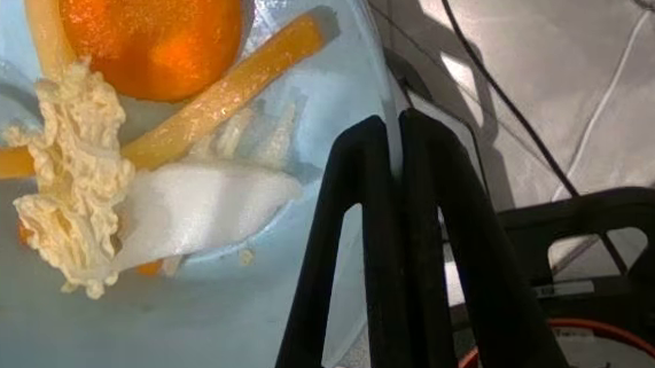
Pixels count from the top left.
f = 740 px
Operator: Compute the norm of the vector from the surface at (501, 67) to the surface at (500, 149). (in inches)
Robot: 5.3 inches
Operator: Estimate how far the surface at (566, 71) lies from the surface at (594, 88) in the physical scene. (in inches)
Robot: 2.1 inches
Operator: Estimate depth: the surface at (501, 67). (in inches)
Robot: 43.8 inches
Operator: Depth reading at the surface at (594, 88)? (in inches)
Robot: 43.6 inches
Operator: What is the depth value of the surface at (500, 149)? (in inches)
Robot: 45.8 inches
Operator: What depth would a depth sensor at the camera report for the surface at (566, 71)? (in inches)
Robot: 43.4 inches
